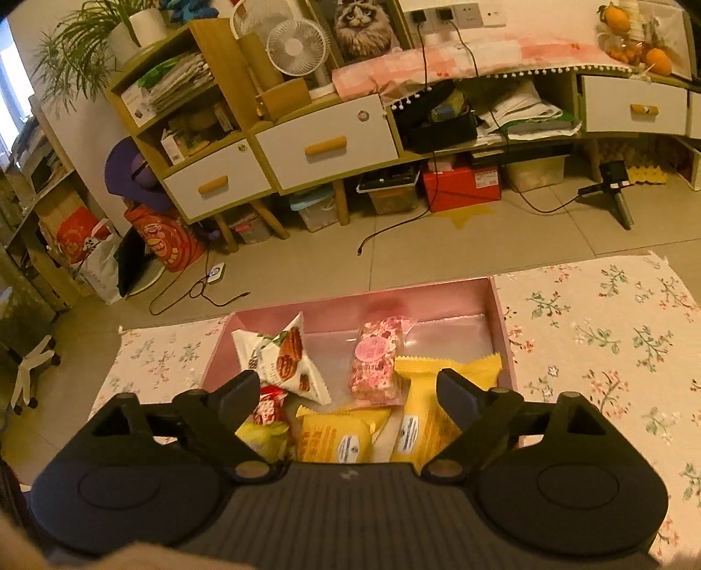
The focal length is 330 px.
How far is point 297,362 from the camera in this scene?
25.9 centimetres

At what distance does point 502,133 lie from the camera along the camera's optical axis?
713 mm

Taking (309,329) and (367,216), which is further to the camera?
(367,216)

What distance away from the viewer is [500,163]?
798 mm

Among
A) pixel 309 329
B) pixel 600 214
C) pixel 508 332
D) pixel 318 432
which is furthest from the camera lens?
pixel 600 214

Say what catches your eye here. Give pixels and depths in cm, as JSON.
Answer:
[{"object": "pink packet", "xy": [379, 358], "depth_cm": 23.8}, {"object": "box", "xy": [500, 325], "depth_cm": 21.1}]

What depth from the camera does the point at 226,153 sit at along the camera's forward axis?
86.0cm

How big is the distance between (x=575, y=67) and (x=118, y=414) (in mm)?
1008

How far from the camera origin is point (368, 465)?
5.6 centimetres

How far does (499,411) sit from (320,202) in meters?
0.996

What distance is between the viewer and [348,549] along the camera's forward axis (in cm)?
3.7

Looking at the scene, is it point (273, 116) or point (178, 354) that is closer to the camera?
point (178, 354)

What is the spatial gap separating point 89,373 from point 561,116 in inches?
76.19

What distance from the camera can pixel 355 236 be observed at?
39.43 inches

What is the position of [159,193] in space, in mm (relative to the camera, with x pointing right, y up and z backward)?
(-708, 397, -1037)

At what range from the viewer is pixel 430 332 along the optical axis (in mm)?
280

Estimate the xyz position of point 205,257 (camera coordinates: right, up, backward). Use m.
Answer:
(-0.588, 0.169, -1.252)

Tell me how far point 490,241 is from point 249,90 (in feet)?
2.678
